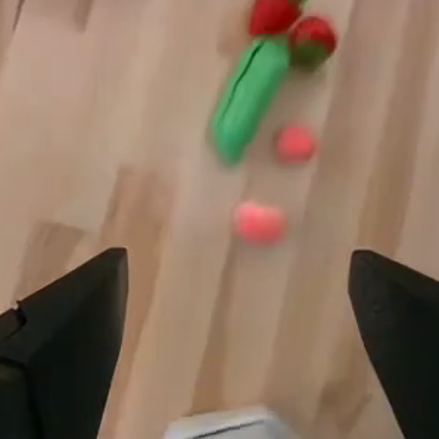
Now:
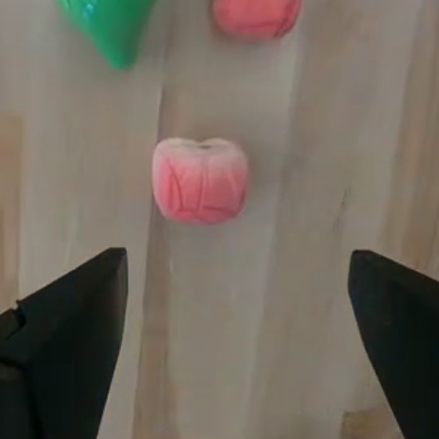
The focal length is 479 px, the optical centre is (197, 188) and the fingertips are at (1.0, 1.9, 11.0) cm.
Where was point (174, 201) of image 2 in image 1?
[247, 229]
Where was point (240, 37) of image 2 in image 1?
[286, 161]
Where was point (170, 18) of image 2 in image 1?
[255, 147]
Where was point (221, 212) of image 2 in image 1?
[269, 238]
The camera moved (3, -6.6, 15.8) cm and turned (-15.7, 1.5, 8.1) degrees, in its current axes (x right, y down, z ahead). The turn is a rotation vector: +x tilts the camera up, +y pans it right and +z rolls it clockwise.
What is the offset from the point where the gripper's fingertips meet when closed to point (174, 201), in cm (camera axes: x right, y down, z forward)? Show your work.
In image 1: (247, 229)
Lens distortion: small
Corrected for the turn = (247, 229) rotated by (15.7, -1.5, -8.1) degrees = (231, 90)
Parallax in y = 90 - 201 = -111 px
Pixels from centre = 90 - 188 = -98 px
Depth = (focal length * move down - pixels from centre * move ahead) / parallax = (479 * (-6.6) - (-98) * 15.8) / (-111) = (-3161.4 - (-1548.4)) / (-111) = -1613 / (-111) = 14.5 cm
Right of the camera = (x - centre x) * depth / focal length = (174 - 197) * 14.5 / 479 = -0.7 cm
Down from the camera = (y - centre y) * depth / focal length = (201 - 188) * 14.5 / 479 = 0.4 cm
Offset = (right, down, depth) - fingertips = (-0.7, 0.4, 14.5) - (1.0, 1.9, 11.0) = (-1.7, -1.5, 3.5) cm
Would the fingertips close on that exact spot? no
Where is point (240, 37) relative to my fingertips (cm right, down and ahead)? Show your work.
In image 1: (286, 161)
Lens distortion: small
Corrected for the turn = (286, 161) rotated by (15.7, -1.5, -8.1) degrees = (263, 12)
Parallax in y = 12 - 37 = -25 px
Pixels from centre = 12 - 188 = -176 px
Depth = (focal length * move down - pixels from centre * move ahead) / parallax = (479 * (-6.6) - (-176) * 15.8) / (-25) = (-3161.4 - (-2780.8)) / (-25) = -380.6 / (-25) = 15.2 cm
Right of the camera = (x - centre x) * depth / focal length = (240 - 197) * 15.2 / 479 = 1.4 cm
Down from the camera = (y - centre y) * depth / focal length = (37 - 188) * 15.2 / 479 = -4.8 cm
Offset = (right, down, depth) - fingertips = (1.4, -4.8, 15.2) - (1.0, 1.9, 11.0) = (0.4, -6.7, 4.2) cm
Would the fingertips close on that exact spot? no
